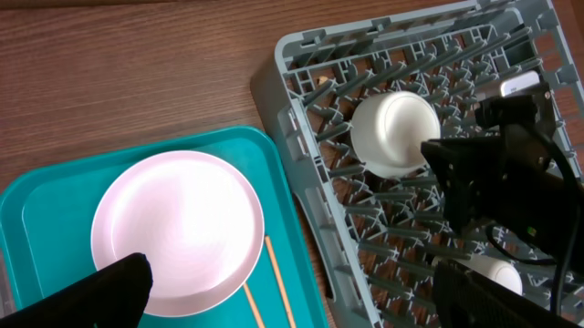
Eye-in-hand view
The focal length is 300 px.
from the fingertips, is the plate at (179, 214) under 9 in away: Nope
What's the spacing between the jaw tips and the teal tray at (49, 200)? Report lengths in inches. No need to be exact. 13 in
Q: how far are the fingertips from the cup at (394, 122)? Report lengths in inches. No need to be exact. 12 in
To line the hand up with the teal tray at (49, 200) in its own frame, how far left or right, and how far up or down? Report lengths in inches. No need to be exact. Left 10 in; down 4 in
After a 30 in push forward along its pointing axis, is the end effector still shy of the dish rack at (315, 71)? Nope
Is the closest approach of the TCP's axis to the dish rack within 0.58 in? Nope
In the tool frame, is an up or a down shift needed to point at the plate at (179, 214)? Down
